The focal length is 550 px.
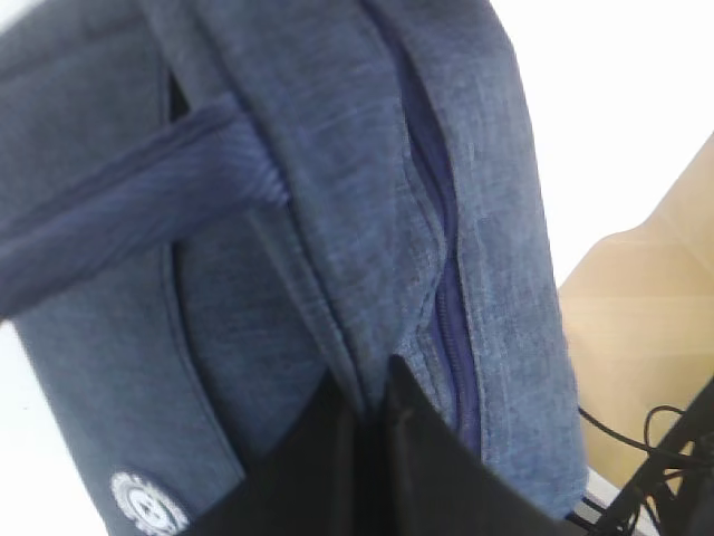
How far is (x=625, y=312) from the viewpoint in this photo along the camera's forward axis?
4.727ft

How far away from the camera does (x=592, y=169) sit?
0.452 metres

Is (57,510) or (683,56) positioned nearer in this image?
(57,510)

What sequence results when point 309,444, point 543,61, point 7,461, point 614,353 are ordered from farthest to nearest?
point 614,353
point 543,61
point 7,461
point 309,444

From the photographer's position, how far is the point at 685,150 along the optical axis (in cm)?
48.2

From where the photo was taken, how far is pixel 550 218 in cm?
43.6

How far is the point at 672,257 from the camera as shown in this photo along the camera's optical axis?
1.496m

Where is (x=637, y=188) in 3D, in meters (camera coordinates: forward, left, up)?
(0.464, -0.235, 0.052)

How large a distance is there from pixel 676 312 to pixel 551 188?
1284 millimetres

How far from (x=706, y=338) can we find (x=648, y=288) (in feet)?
0.787

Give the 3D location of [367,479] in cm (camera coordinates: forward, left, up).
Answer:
(8.8, -0.2, -3.6)

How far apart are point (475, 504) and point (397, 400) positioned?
0.029 metres

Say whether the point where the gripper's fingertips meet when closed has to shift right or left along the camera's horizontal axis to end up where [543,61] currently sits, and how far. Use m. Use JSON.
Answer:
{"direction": "right", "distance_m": 0.147}

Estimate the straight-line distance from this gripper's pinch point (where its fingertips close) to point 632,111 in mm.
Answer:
444

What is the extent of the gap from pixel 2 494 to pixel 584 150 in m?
0.464

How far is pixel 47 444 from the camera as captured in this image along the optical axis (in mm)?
319

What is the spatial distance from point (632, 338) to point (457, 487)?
61.24 inches

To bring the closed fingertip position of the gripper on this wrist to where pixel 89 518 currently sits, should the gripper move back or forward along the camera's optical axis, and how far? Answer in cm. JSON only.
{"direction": "forward", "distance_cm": 20.2}

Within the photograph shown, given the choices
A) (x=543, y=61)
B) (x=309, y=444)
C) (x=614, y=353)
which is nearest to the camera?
(x=309, y=444)

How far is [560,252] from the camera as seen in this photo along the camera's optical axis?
437 mm

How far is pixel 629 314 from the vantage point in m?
1.445

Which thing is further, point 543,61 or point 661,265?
point 661,265

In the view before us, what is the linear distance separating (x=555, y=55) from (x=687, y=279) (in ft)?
4.306

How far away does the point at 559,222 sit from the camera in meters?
0.438

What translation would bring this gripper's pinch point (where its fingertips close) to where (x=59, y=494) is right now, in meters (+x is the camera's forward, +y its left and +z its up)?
(0.199, 0.174, -0.105)

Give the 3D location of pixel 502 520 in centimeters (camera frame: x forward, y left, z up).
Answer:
(6.3, -1.7, -3.1)

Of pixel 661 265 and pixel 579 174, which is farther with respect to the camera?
pixel 661 265
